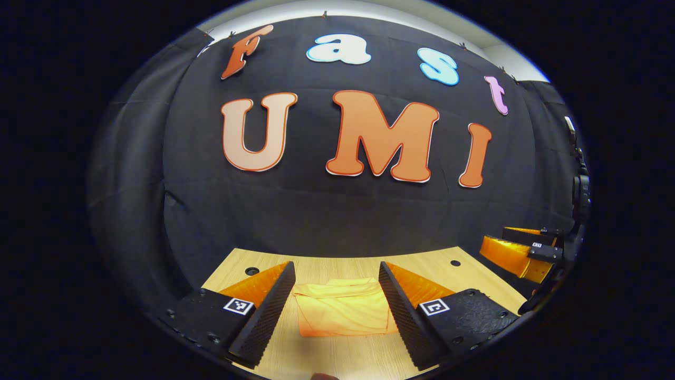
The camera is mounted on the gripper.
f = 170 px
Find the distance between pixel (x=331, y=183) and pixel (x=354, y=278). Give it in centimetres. Looks like 40.0 centimetres.
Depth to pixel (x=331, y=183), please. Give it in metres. It's roughly 0.574 metres from the lens.
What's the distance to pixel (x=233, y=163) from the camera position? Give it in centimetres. 50.6 centimetres from the camera.
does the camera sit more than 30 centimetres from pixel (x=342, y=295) Yes
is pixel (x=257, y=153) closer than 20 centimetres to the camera No
